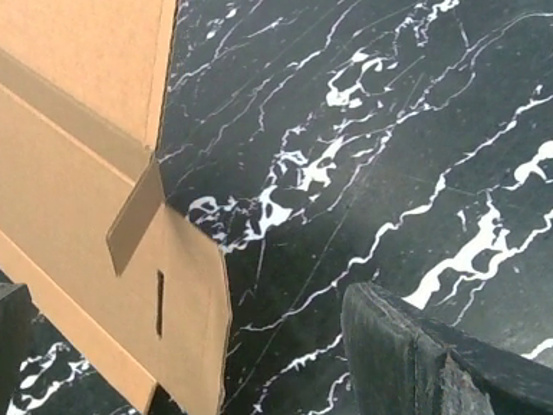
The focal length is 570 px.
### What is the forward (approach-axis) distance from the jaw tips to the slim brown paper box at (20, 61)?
13.7 cm

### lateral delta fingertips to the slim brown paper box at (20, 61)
7.5 cm left

